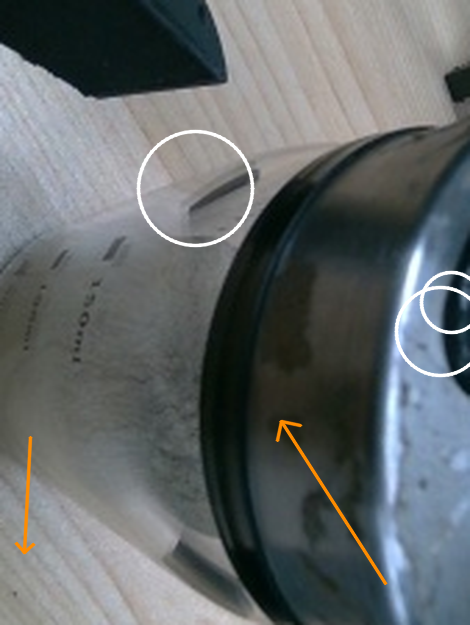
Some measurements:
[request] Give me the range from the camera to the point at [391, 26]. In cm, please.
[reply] 21.4
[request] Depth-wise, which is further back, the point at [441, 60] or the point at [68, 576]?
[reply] point at [441, 60]
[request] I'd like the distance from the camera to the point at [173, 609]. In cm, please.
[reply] 16.9
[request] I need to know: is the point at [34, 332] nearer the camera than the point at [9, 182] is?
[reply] yes
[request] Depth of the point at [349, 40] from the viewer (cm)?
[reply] 20.3
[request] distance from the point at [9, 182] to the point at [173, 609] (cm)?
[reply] 12.2
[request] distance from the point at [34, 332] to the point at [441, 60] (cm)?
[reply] 19.6
